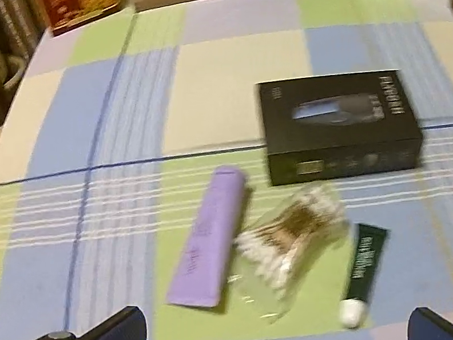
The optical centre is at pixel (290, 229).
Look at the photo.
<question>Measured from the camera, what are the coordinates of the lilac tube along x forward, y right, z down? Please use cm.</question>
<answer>28.8, -5.4, 4.8</answer>
